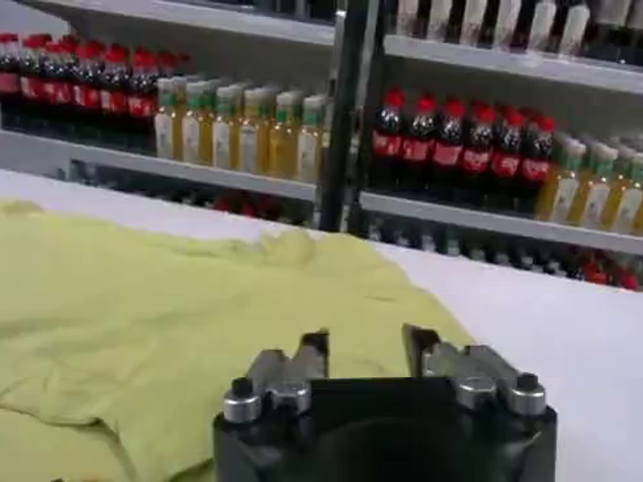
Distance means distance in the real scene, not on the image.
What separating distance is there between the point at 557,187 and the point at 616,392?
0.78 meters

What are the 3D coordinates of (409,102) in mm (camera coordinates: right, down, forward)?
(213, -332, 1035)

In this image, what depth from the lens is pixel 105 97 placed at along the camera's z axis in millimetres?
1116

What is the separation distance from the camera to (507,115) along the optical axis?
1006mm

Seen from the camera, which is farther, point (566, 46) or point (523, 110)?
point (523, 110)

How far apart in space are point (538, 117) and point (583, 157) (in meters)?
0.15

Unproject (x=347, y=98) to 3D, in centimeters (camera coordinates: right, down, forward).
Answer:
(5.6, -29.6, 90.9)

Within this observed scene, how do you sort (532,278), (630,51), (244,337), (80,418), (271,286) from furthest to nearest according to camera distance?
1. (630,51)
2. (532,278)
3. (271,286)
4. (244,337)
5. (80,418)

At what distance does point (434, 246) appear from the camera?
1133 millimetres

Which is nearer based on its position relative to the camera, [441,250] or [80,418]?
[80,418]

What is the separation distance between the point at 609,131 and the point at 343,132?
2.781ft

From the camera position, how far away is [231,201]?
4.058 ft

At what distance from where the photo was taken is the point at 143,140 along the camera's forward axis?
1.15 meters

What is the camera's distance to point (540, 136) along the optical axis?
3.160 feet

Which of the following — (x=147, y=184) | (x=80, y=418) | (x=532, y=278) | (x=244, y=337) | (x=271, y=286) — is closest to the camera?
(x=80, y=418)

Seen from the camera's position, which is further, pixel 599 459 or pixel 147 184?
pixel 147 184

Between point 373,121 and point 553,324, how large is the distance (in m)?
0.73

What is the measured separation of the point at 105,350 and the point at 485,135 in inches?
36.36

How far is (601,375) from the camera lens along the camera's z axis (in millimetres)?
329

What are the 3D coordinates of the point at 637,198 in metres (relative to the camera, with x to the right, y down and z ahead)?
(0.736, -0.100, 0.945)

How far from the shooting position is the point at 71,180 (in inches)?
54.96

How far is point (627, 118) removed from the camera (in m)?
1.18

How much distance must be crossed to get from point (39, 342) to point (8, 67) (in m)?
1.14
